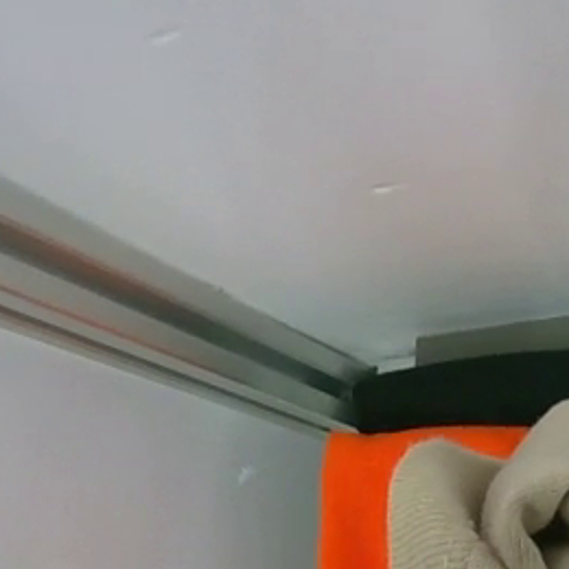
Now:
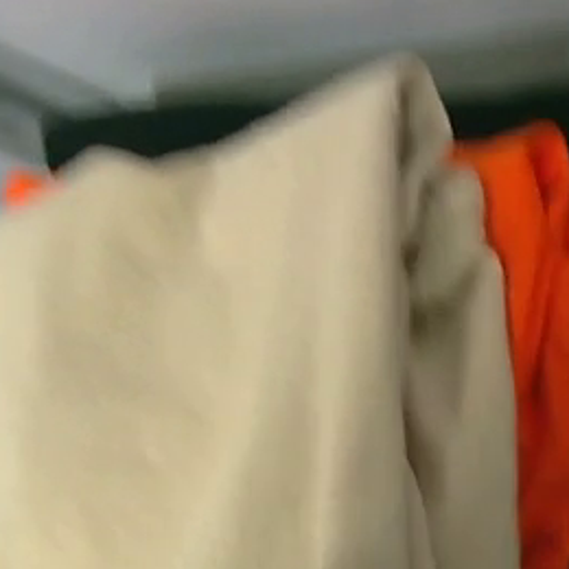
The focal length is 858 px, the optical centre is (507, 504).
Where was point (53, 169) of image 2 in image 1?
[374, 428]
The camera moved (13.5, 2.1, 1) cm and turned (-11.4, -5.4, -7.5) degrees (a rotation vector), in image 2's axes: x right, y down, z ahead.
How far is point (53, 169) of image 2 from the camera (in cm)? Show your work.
In image 1: (374, 428)
Lens distortion: too large to triangulate
Depth ≈ 27.1 cm
